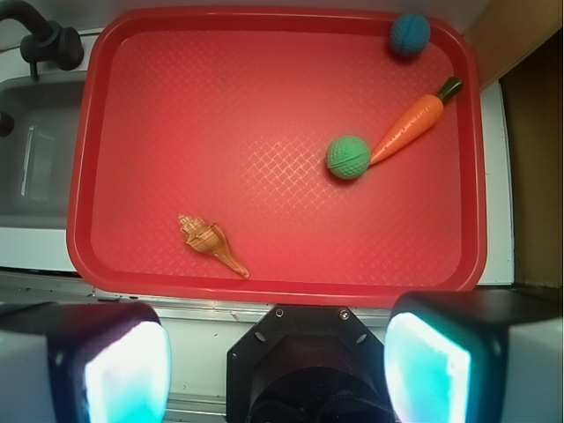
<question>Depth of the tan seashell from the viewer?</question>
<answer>Around 28.1 cm.</answer>
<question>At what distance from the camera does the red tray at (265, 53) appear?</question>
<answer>Around 31.1 cm.</answer>
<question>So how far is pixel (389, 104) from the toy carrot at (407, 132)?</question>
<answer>Around 4.2 cm.</answer>
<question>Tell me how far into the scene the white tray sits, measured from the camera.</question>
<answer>No white tray in view.</answer>
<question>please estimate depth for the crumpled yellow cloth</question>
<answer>Not in view.</answer>
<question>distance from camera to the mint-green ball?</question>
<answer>Around 27.3 cm.</answer>
